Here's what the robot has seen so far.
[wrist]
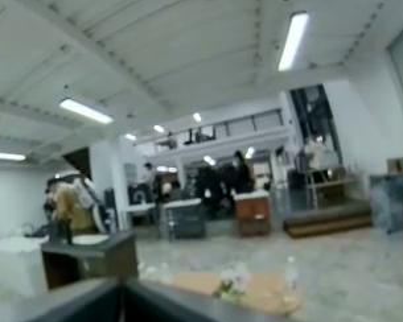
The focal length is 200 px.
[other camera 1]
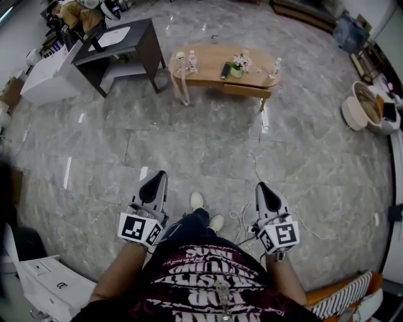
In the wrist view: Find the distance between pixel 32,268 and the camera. 5.1 ft.
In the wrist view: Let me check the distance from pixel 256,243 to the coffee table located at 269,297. Estimated: 8.1 ft.
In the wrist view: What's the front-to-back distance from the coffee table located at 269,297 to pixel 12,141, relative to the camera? Roughly 7.9 ft.
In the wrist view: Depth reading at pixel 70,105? Maybe 8.1 ft.
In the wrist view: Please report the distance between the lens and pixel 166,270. The camera is 3.4 ft from pixel 166,270.
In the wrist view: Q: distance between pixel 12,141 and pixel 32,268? About 12.3 ft.
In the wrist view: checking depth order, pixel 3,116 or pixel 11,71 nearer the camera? Pixel 11,71 is nearer the lens.
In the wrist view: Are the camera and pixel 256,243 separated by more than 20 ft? no
